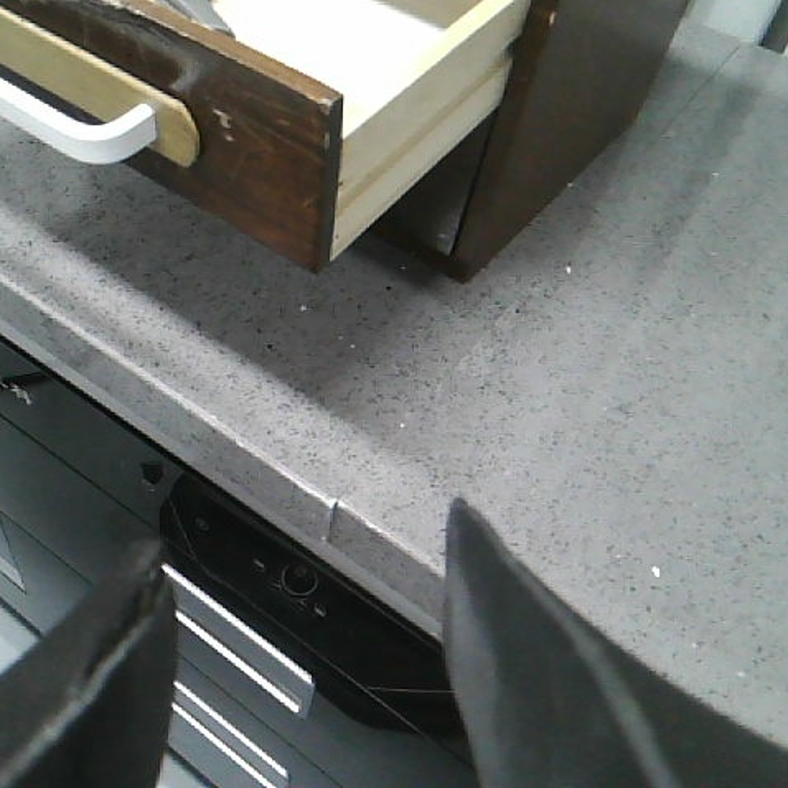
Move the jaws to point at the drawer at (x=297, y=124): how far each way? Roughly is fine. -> Left by 0 centimeters; up by 5 centimeters.
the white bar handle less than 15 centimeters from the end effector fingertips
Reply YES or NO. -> NO.
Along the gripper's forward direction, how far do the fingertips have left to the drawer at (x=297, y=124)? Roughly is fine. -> 20 centimeters.
